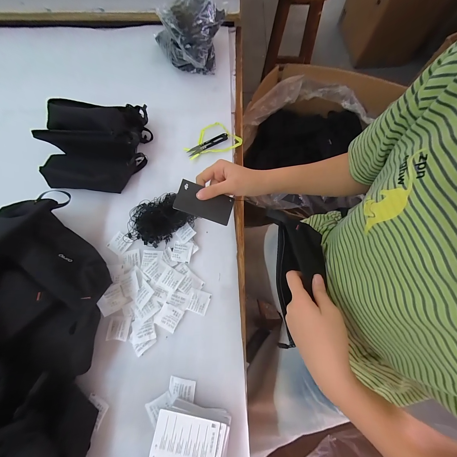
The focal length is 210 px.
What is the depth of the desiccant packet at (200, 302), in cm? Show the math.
Opposite edges: (202, 290), (194, 312)
Actual size ≈ 4.3 cm
Size in the image = √((202 − 194)² + (312 − 290)²) = 23 px
Distance = focal length × actual size ÷ size in the image = 210 × 4.3 ÷ 23 = 39.3 cm
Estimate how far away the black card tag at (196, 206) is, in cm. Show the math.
Opposite edges: (177, 193), (231, 213)
Actual size ≈ 9.1 cm
Size in the image = √((231 − 177)² + (213 − 193)²) = 58 px
Distance = focal length × actual size ÷ size in the image = 210 × 9.1 ÷ 58 = 32.9 cm
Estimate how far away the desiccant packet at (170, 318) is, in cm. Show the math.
Opposite edges: (175, 306), (162, 328)
Actual size ≈ 4.5 cm
Size in the image = √((175 − 162)² + (328 − 306)²) = 26 px
Distance = focal length × actual size ÷ size in the image = 210 × 4.5 ÷ 26 = 36.3 cm
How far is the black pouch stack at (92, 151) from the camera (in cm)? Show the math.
Opposite edges: (32, 135), (153, 135)
Actual size ≈ 26.0 cm
Size in the image = 153 − 32 = 121 px
Distance = focal length × actual size ÷ size in the image = 210 × 26.0 ÷ 121 = 45.1 cm
